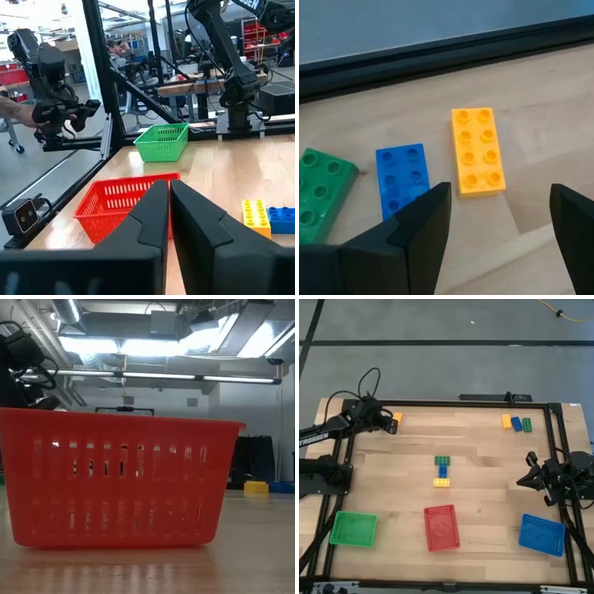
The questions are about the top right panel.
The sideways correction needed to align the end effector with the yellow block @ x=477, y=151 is 10 mm left.
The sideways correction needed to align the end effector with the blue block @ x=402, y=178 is 59 mm left.
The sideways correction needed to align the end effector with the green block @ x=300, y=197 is 117 mm left.
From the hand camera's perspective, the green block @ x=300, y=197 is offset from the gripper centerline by 26 mm down.
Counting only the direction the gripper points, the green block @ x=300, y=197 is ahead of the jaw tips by 43 mm.
